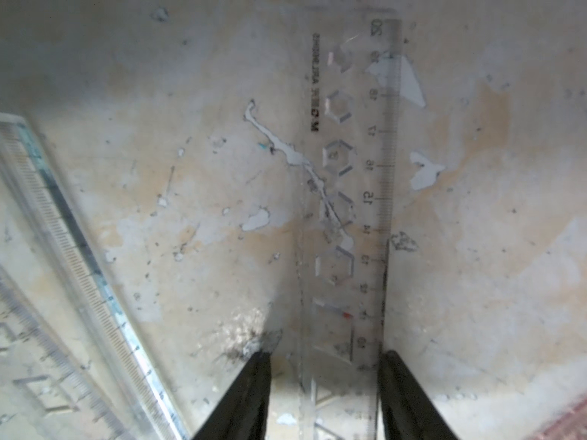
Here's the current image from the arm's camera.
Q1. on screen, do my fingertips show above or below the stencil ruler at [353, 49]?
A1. below

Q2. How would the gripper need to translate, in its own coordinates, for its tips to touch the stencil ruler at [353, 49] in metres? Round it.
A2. right by 0.01, up by 0.10 and forward by 0.03

